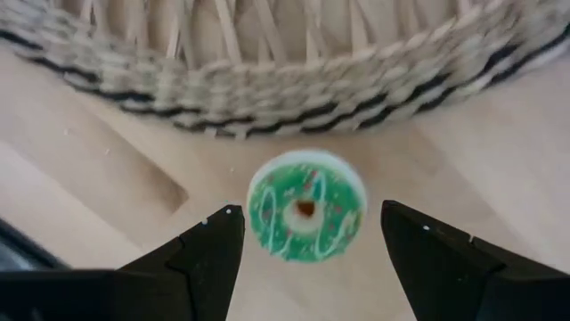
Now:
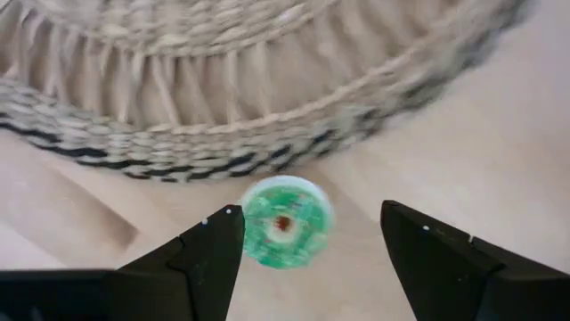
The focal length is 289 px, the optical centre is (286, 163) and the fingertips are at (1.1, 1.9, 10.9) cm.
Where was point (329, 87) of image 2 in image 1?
[454, 8]
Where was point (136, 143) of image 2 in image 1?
[188, 85]
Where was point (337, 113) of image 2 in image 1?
[456, 50]
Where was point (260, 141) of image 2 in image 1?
[346, 86]
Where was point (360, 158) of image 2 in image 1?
[478, 114]
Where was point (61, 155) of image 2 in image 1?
[103, 99]
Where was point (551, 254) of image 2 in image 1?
out of view
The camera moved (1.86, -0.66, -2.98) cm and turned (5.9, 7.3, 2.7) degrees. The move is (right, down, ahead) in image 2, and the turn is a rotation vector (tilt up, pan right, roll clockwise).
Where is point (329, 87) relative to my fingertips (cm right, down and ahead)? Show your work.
Same point in image 1: (454, 8)
Lens distortion: small
Corrected for the turn = (454, 8) rotated by (-5.9, -7.3, -2.7) degrees = (396, 46)
Shift in x = 396 - 329 = 67 px
Pixels from centre = 396 - 286 = 110 px
Depth = (focal length * move right - pixels from centre * move ahead) / shift = (289 * 1.86 - 110 * (-2.98)) / 67 = (537.54 - (-327.8)) / 67 = 865.34 / 67 = 12.9 cm
Right of the camera = (x - centre x) * depth / focal length = (329 - 286) * 12.9 / 289 = 1.9 cm
Down from the camera = (y - centre y) * depth / focal length = (87 - 163) * 12.9 / 289 = -3.4 cm
Offset = (right, down, depth) - fingertips = (1.9, -3.4, 12.9) - (1.1, 1.9, 10.9) = (0.8, -5.3, 2.0) cm
If I closed now, would that point be between the fingertips? no
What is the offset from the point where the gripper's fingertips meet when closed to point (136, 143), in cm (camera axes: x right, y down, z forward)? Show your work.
Same point in image 1: (188, 85)
Lens distortion: small
Corrected for the turn = (188, 85) rotated by (-5.9, -7.3, -2.7) degrees = (144, 119)
Shift in y = 119 - 143 = -24 px
Pixels from centre = 119 - 163 = -44 px
Depth = (focal length * move down - pixels from centre * move ahead) / shift = (289 * (-0.66) - (-44) * (-2.98)) / (-24) = (-190.74 - 131.12) / (-24) = -321.86 / (-24) = 13.4 cm
Right of the camera = (x - centre x) * depth / focal length = (136 - 286) * 13.4 / 289 = -7.0 cm
Down from the camera = (y - centre y) * depth / focal length = (143 - 163) * 13.4 / 289 = -0.9 cm
Offset = (right, down, depth) - fingertips = (-7.0, -0.9, 13.4) - (1.1, 1.9, 10.9) = (-8.1, -2.8, 2.5) cm
If I closed now, would that point be between the fingertips? no
